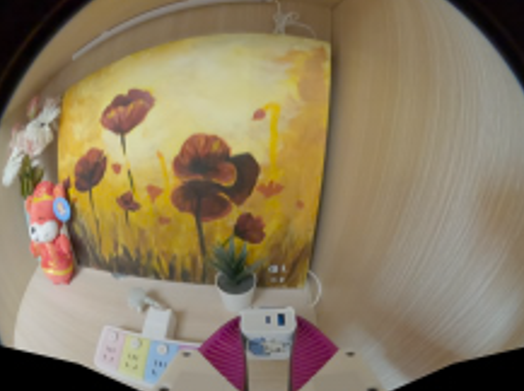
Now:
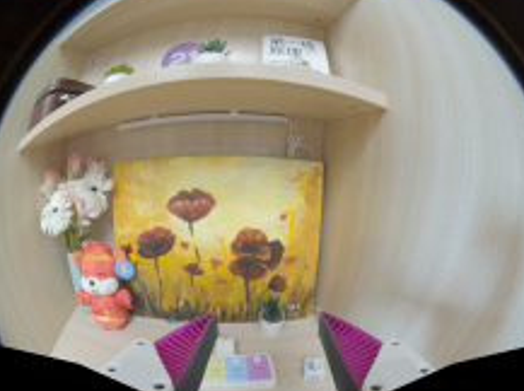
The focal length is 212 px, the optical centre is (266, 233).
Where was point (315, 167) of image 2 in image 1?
[317, 47]
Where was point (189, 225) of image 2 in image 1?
[121, 139]
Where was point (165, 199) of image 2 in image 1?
[99, 111]
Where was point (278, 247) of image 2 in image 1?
[250, 165]
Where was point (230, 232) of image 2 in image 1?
[173, 143]
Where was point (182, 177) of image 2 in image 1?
[119, 80]
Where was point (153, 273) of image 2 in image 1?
[89, 211]
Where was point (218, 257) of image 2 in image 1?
[157, 182]
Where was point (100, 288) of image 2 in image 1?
[39, 235]
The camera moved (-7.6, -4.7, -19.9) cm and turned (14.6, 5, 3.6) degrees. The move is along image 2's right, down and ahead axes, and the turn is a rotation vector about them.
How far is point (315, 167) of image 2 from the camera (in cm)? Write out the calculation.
Same point in image 1: (317, 47)
Lens distortion: too large to triangulate
Depth ≈ 45.1 cm
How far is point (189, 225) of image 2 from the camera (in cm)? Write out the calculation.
Same point in image 1: (121, 139)
Lens distortion: too large to triangulate
Depth ≈ 44.0 cm
